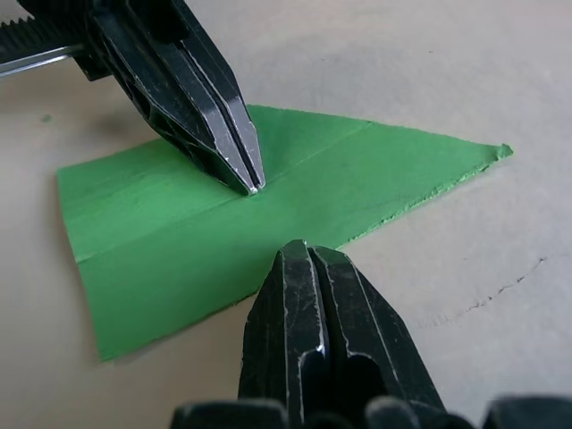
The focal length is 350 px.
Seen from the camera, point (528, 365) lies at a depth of 9 centimeters.
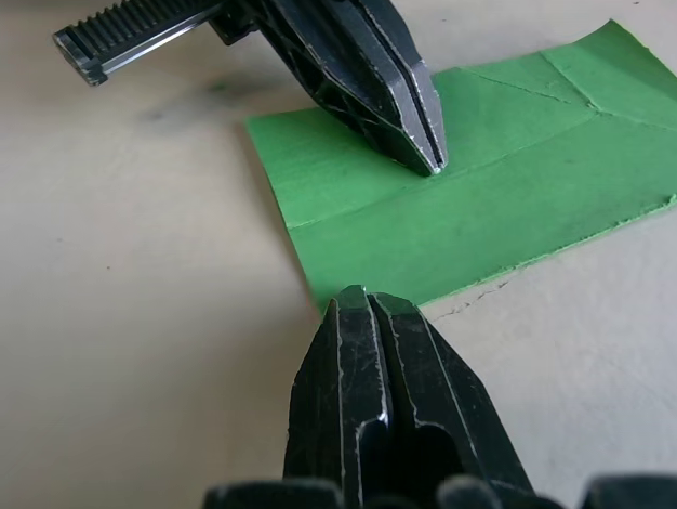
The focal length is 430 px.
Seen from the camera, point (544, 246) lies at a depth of 11 centimeters.
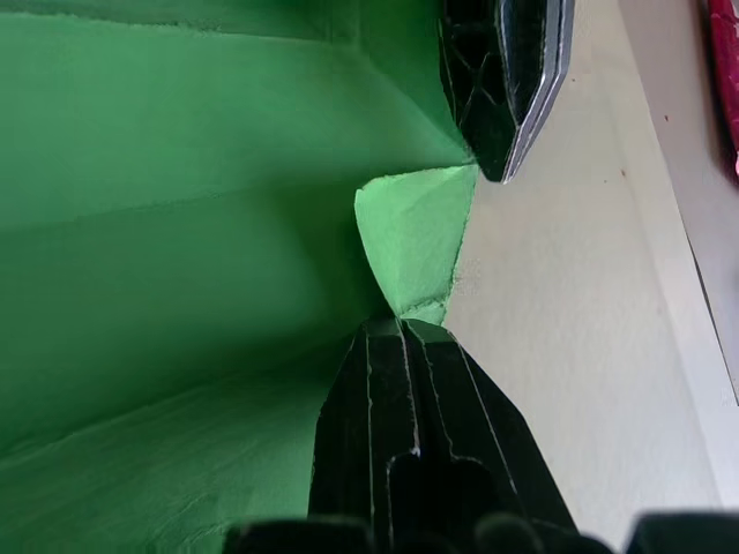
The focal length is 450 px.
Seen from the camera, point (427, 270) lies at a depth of 11 centimeters.
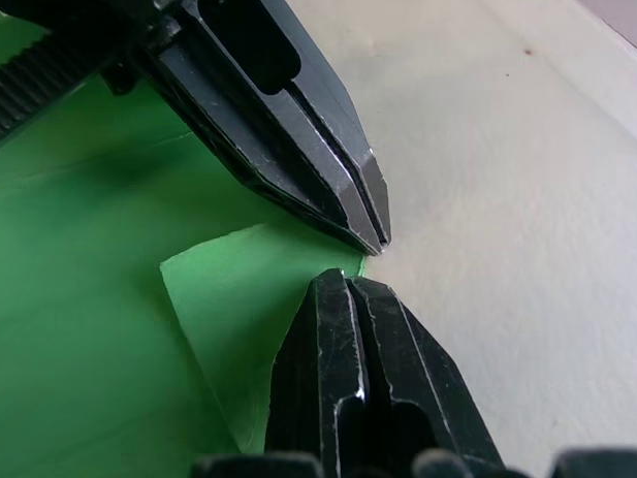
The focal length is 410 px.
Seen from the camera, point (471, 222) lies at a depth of 12 centimeters.
